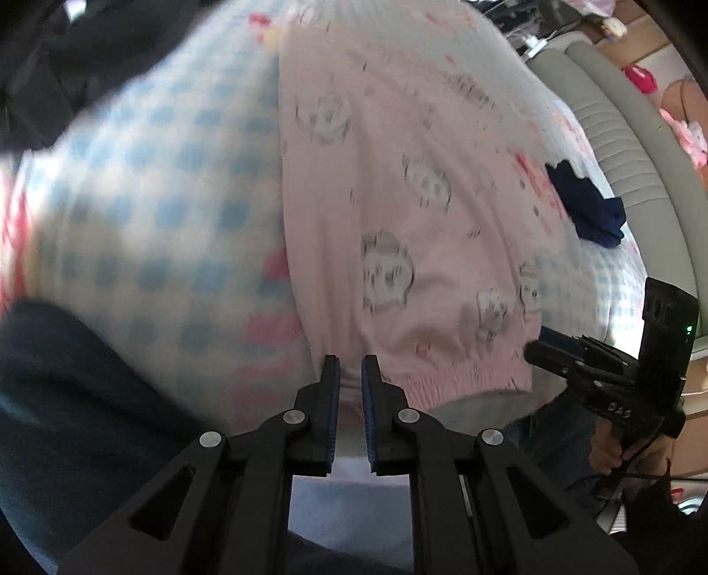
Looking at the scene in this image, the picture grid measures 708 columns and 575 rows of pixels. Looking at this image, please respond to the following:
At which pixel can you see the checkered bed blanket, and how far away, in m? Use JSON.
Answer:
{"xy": [155, 186], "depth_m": 0.097}

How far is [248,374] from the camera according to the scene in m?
0.102

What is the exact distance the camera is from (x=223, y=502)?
4.9 cm

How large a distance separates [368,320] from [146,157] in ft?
0.461

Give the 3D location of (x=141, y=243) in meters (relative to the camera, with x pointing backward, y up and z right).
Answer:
(-0.091, 0.021, -0.089)

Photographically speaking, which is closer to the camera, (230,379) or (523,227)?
(230,379)

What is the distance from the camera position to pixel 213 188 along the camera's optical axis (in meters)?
0.110

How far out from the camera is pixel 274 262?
0.116 m

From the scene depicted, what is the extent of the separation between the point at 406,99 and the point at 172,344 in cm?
24.0

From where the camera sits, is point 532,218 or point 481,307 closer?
point 481,307

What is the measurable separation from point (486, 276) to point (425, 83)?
0.212 metres

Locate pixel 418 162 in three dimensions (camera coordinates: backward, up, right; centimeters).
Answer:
(-16.9, 8.9, 4.8)

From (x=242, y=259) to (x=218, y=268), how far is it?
11 millimetres

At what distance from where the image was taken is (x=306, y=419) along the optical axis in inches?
2.94

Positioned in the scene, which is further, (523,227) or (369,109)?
(523,227)

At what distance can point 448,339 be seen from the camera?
14.3cm

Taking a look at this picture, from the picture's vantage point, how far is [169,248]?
97 mm

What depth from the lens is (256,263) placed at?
113 millimetres
